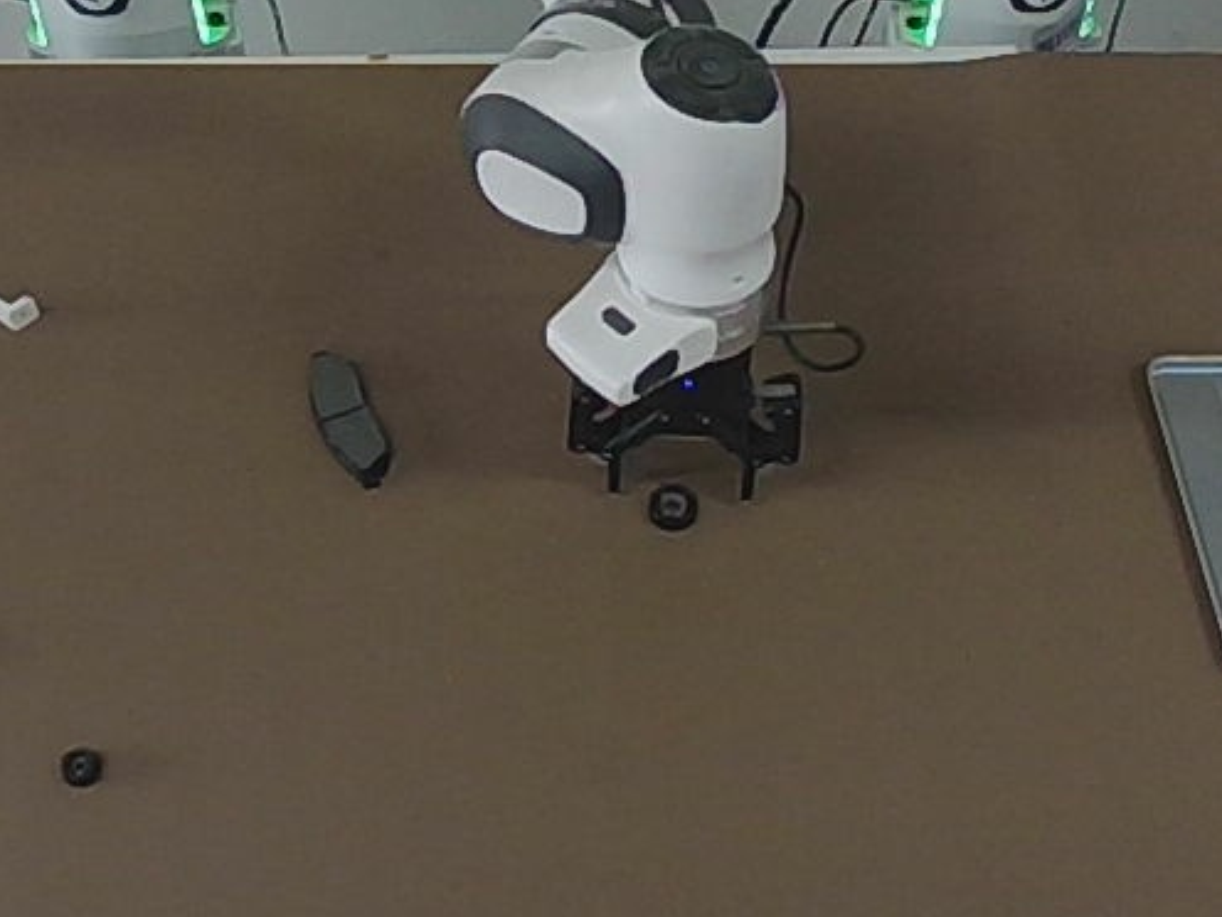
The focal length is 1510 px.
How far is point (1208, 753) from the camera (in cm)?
90.5
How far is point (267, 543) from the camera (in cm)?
97.9
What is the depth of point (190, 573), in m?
0.963
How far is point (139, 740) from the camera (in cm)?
89.8
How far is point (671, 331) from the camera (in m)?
0.822
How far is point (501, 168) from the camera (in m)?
0.807
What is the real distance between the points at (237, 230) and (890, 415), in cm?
49.9
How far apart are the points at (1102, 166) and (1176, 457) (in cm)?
26.7
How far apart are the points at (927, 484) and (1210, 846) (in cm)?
27.5
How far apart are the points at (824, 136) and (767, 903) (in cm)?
60.6
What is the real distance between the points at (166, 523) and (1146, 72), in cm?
84.9
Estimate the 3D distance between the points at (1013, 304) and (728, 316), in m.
0.362
